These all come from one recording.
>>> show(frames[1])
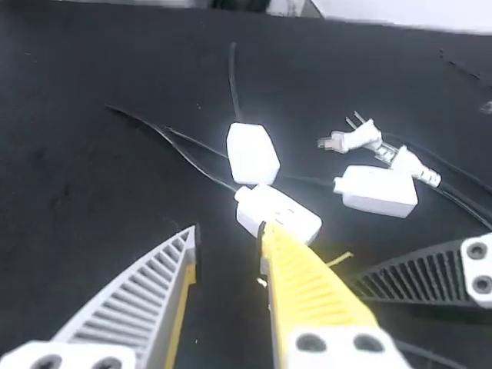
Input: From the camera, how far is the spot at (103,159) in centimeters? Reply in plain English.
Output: About 23.8 cm from the camera.
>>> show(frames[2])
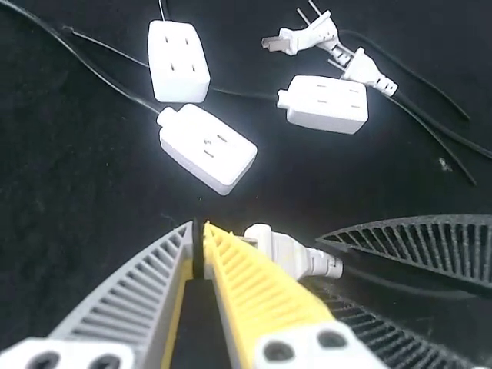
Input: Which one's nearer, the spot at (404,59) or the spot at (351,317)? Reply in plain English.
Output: The spot at (351,317) is closer to the camera.
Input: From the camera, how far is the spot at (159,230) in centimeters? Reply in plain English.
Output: Close to 18.2 cm.
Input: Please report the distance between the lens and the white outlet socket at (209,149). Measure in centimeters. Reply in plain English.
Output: 18.3 cm or so.
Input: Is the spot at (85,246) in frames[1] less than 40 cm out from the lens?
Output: Yes
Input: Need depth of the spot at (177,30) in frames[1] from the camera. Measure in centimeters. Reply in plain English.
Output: It's about 36.0 cm away.
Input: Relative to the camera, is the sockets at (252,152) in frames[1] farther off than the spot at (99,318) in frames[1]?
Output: Yes
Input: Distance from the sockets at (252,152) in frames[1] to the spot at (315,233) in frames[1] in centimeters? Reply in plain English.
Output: Close to 6.7 cm.
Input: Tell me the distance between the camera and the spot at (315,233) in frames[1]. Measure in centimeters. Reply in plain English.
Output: Looks like 21.4 cm.
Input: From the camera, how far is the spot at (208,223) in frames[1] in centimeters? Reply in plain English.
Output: It's about 22.1 cm away.
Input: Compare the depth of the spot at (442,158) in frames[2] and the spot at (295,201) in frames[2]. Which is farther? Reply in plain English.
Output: The spot at (442,158) in frames[2] is more distant.
